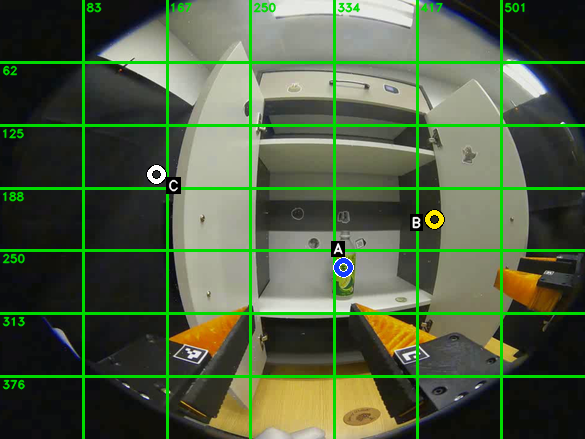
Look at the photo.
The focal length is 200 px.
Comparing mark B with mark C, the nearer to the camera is mark B.
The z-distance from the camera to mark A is fifty centimetres.
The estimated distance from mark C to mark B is one hundred seventeen centimetres.
